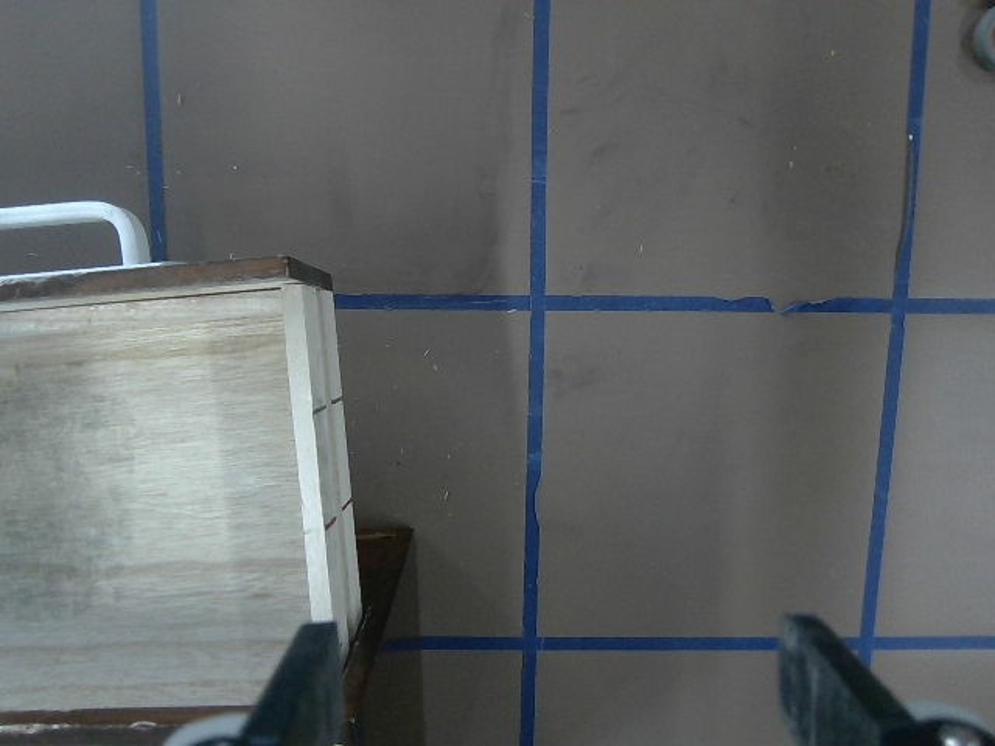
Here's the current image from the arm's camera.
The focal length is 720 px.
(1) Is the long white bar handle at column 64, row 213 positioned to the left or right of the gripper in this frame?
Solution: left
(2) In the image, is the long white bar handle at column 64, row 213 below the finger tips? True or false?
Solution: False
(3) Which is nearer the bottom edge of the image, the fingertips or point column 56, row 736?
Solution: Point column 56, row 736
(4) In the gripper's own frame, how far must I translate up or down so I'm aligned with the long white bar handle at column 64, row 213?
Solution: Up by 11.2 centimetres
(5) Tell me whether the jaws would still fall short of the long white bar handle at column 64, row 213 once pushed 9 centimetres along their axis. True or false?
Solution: True
